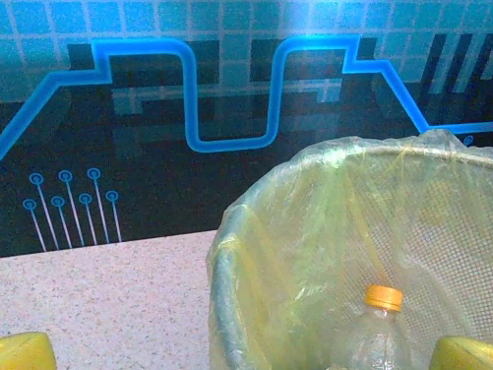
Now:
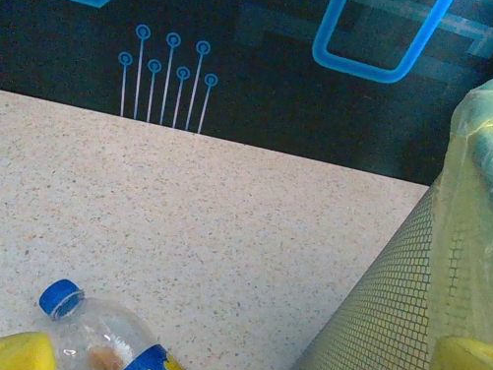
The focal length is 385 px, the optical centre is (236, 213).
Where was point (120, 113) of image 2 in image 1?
[43, 249]
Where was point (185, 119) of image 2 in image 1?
[103, 234]
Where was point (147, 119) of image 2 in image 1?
[69, 246]
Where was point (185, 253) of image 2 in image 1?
[126, 365]
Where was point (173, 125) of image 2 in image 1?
[95, 243]
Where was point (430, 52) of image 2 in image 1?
[287, 112]
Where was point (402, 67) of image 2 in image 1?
[270, 130]
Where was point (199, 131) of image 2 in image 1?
[120, 240]
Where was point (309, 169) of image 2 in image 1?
hidden
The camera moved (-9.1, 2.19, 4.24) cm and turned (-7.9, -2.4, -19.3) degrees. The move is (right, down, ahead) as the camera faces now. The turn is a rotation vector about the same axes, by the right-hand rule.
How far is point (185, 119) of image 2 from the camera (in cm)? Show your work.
In image 1: (103, 234)
Lens distortion: small
With the camera's turn undone = (103, 234) rotated by (7.9, 2.4, 19.3) degrees = (129, 139)
Parallax in x = 129 - 185 = -56 px
Pixels from centre = 129 - 236 = -107 px
Depth = (focal length * move right - pixels from centre * move ahead) / parallax = (385 * (-9.1) - (-107) * 4.24) / (-56) = (-3503.5 - (-453.68)) / (-56) = -3049.82 / (-56) = 54.5 cm
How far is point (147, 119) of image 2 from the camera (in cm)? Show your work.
In image 1: (69, 246)
Lens distortion: small
With the camera's turn undone = (69, 246) rotated by (7.9, 2.4, 19.3) degrees = (94, 140)
Parallax in x = 94 - 147 = -53 px
Pixels from centre = 94 - 236 = -142 px
Depth = (focal length * move right - pixels from centre * move ahead) / parallax = (385 * (-9.1) - (-142) * 4.24) / (-53) = (-3503.5 - (-602.08)) / (-53) = -2901.42 / (-53) = 54.7 cm
